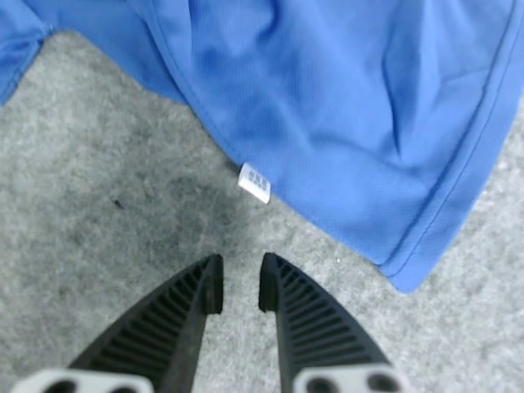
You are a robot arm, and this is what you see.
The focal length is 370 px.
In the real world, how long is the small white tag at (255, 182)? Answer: 17 mm.
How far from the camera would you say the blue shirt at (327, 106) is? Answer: 179 mm.
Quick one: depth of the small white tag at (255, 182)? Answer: 165 mm.
